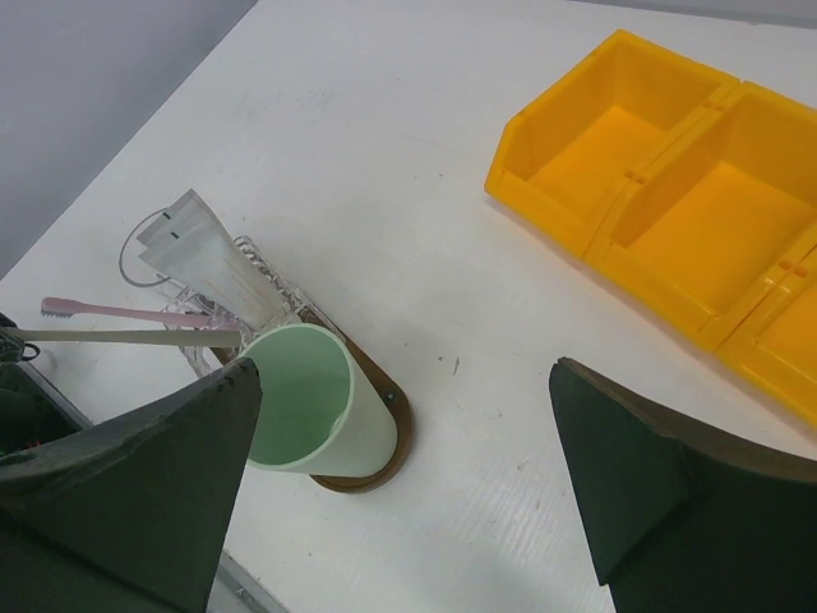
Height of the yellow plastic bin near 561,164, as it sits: 78mm
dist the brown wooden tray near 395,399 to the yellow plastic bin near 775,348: 289mm
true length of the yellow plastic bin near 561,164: 182mm
